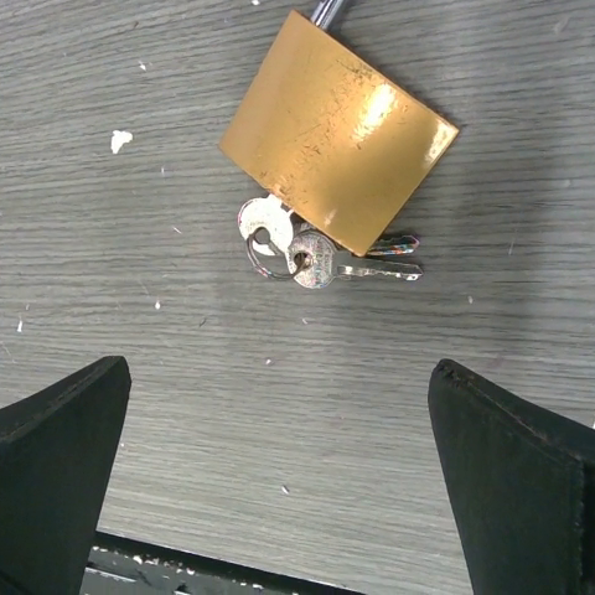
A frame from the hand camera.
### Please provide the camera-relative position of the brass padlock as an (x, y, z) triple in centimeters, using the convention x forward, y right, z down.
(14.7, 1.5, -4.4)

